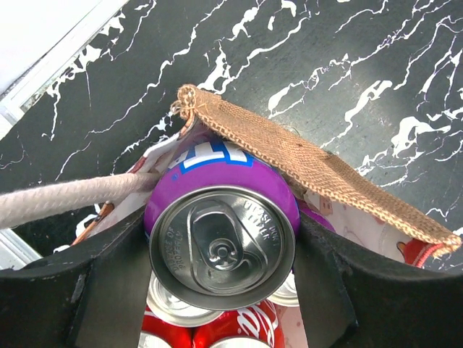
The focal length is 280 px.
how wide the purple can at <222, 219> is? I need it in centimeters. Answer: 6.3 cm.
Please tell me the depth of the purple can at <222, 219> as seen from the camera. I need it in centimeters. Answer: 10.2 cm.
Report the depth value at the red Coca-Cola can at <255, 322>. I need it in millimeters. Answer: 179 mm.
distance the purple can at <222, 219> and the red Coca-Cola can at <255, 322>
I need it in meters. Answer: 0.111 m.
